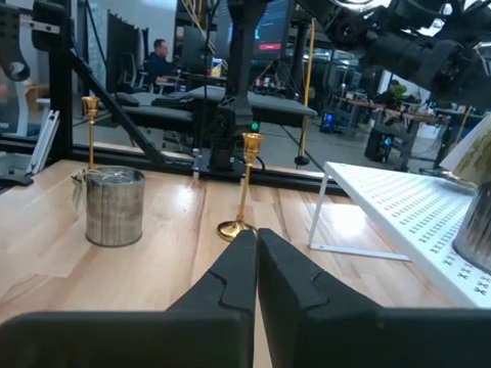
What's the distance to the white perforated metal rack at pixel (415, 204) from the camera position (millimetres)? A rough figure will do.
Answer: about 359 millimeters
Does a 150 millimeters opening suffice to grasp the squat silver can-shaped holder at pixel (113, 182) across its width? Write 1 for yes and 0 for no.
Answer: 1
Okay, and how long is the squat silver can-shaped holder at pixel (113, 182) (millimetres)? A rough figure will do.
Answer: about 107 millimeters
closest to cam between the gold candle stick holder at pixel (229, 228) and the squat silver can-shaped holder at pixel (113, 182)?
Answer: the squat silver can-shaped holder
